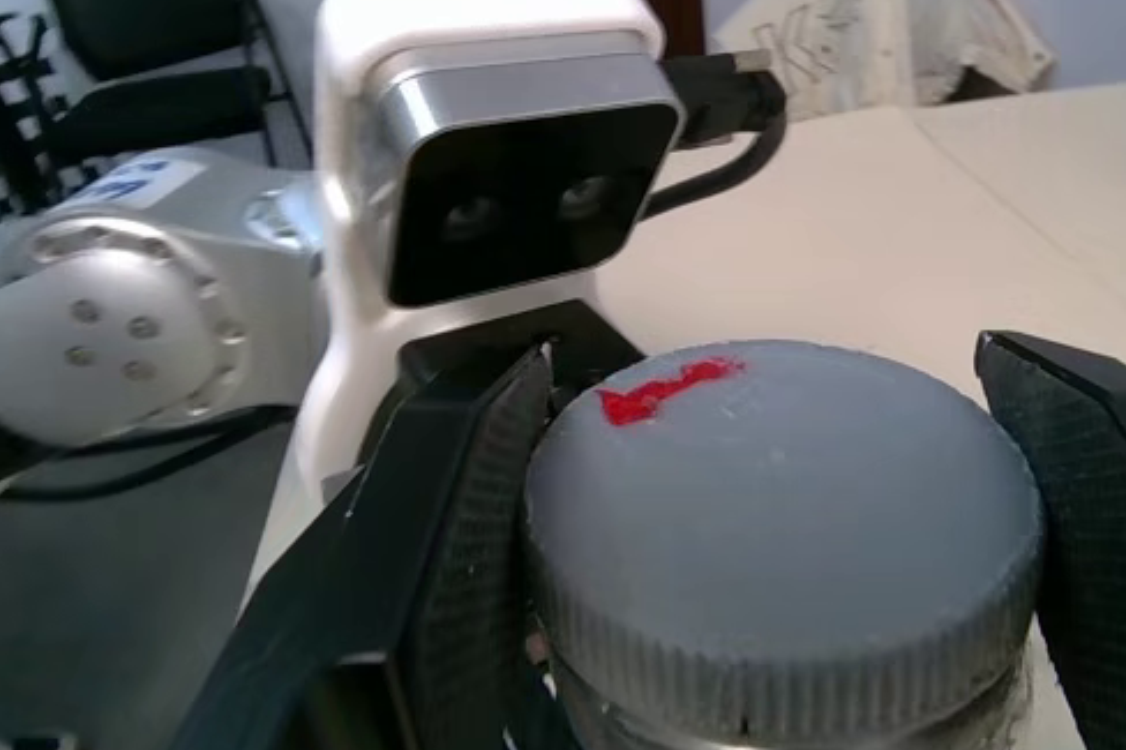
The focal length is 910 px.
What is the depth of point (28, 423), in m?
0.21
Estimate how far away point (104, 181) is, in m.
0.21
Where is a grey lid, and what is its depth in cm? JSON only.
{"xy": [790, 555], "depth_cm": 7.5}
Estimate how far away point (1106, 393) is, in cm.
7.8
